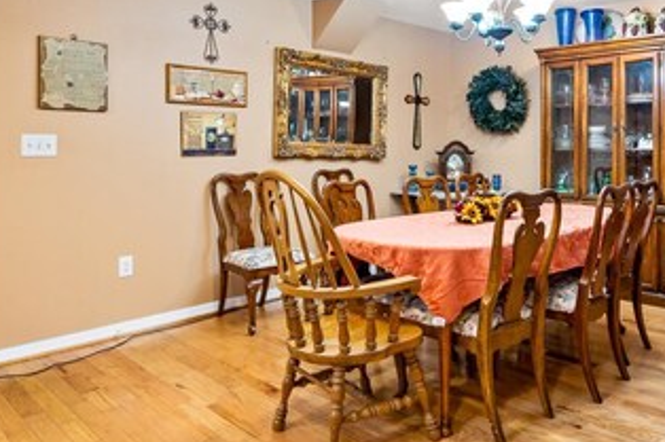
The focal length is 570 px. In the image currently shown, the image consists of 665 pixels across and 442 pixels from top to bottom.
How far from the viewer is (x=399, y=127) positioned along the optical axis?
202 inches

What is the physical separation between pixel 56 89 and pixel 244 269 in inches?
58.3

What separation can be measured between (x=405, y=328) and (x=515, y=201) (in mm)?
671

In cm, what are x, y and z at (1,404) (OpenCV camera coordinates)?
(-142, 77, 291)

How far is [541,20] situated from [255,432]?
2.42 metres

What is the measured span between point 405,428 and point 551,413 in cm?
62

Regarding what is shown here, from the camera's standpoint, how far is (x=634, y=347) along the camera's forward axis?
3.17 meters

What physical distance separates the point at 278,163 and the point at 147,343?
149cm

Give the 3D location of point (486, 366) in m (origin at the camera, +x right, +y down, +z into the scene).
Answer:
(0.61, 0.55, 2.26)

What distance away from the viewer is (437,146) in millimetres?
5492

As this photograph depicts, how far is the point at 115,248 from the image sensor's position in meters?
3.73

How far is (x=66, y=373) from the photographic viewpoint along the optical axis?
3236 millimetres

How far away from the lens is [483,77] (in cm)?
504

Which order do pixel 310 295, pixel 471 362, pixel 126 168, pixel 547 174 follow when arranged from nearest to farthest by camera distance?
pixel 310 295 → pixel 471 362 → pixel 126 168 → pixel 547 174

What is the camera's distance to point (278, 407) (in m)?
2.61

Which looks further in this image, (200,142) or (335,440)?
(200,142)

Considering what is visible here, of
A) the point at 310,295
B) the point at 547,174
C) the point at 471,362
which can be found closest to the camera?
the point at 310,295

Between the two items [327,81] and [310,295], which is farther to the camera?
[327,81]

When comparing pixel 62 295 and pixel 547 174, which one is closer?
pixel 62 295

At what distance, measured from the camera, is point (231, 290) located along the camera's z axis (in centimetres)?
428

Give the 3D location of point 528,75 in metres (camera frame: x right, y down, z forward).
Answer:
(1.79, -1.33, 4.86)

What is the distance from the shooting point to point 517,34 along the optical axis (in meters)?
4.72

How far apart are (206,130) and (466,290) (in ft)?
7.80
